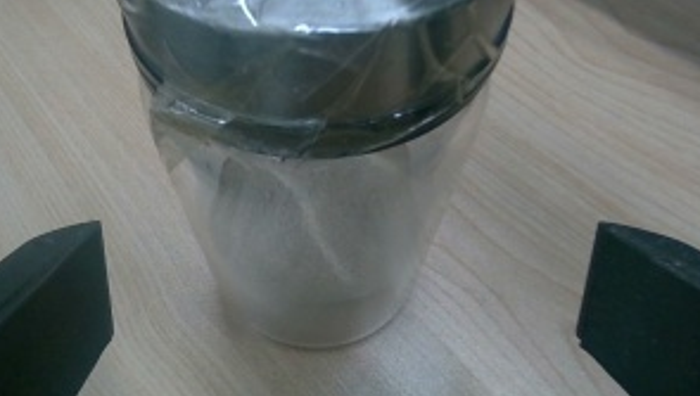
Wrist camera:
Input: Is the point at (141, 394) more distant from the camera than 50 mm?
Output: yes
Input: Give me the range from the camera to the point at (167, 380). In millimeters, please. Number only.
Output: 121
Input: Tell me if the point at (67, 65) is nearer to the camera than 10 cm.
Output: no
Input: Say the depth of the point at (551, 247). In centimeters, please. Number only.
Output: 14.3
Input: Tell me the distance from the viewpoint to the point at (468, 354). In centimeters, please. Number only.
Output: 12.7
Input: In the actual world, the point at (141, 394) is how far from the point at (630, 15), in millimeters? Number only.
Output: 202
